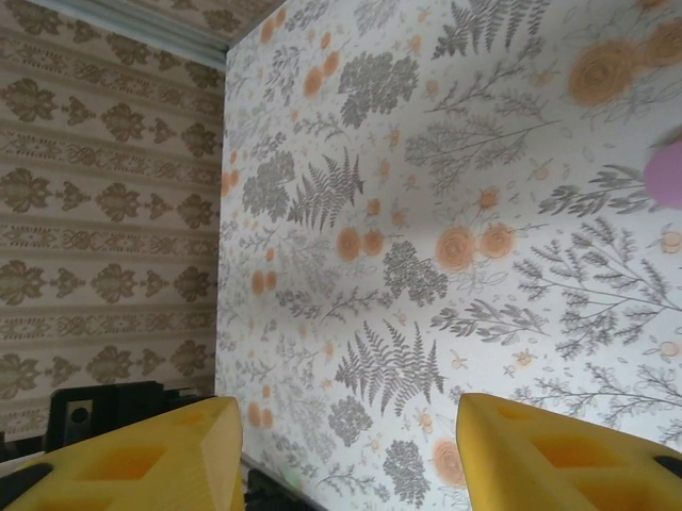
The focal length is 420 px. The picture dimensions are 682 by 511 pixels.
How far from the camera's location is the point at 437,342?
392 millimetres

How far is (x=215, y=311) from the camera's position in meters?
0.833

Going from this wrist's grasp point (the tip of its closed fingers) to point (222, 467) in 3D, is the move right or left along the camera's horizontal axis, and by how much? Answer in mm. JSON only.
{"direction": "left", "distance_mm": 25}

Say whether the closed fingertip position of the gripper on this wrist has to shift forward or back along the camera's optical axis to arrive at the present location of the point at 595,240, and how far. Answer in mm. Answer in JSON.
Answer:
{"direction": "forward", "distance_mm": 202}

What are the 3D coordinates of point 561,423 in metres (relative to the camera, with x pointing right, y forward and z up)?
(0.039, 0.074, -0.030)

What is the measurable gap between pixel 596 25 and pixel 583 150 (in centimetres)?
9.2

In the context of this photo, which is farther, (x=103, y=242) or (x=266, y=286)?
(x=103, y=242)

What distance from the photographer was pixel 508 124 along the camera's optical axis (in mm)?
349

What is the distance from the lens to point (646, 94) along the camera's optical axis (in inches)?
10.85

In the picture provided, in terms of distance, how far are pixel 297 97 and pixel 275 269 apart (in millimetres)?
250

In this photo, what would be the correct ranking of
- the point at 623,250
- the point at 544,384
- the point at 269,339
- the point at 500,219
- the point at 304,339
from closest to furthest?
the point at 623,250 → the point at 544,384 → the point at 500,219 → the point at 304,339 → the point at 269,339

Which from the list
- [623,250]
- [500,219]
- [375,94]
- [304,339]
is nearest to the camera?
[623,250]

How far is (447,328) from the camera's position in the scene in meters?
0.386

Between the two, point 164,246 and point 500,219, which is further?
point 164,246

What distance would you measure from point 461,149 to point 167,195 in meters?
0.592

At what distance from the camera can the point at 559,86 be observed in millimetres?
318

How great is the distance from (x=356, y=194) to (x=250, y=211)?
0.825 ft

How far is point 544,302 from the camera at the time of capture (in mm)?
320

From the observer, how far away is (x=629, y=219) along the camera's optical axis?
280 millimetres

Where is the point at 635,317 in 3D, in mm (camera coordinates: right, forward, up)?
(194, 274, -42)

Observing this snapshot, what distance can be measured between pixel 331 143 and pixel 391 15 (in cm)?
15.8

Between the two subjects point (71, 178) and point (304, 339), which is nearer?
point (304, 339)

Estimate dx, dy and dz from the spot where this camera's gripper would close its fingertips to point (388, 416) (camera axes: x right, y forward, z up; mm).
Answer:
(45, 341, -134)

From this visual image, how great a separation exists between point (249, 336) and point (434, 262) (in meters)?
0.373

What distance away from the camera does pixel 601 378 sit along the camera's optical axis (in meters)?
0.287

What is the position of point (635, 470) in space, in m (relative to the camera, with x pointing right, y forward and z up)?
(0.042, 0.059, -0.031)

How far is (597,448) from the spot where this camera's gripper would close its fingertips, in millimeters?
48
